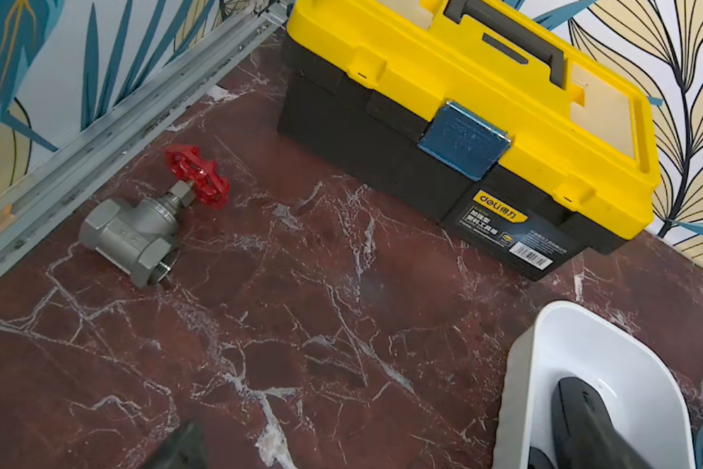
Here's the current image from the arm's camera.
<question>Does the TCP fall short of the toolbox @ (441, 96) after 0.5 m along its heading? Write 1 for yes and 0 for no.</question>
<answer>0</answer>
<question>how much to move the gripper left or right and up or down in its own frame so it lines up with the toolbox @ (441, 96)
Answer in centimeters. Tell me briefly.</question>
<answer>Go 4.3 cm to the right and 4.1 cm down.</answer>
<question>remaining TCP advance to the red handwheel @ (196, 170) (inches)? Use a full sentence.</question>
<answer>The forward distance from the fingertips along the gripper's axis to the red handwheel @ (196, 170) is 11.4 in.</answer>
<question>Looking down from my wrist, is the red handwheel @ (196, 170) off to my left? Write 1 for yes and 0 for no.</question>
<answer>1</answer>
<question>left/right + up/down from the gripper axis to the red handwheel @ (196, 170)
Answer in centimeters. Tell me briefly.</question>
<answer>It's 16.1 cm to the left and 9.2 cm down.</answer>
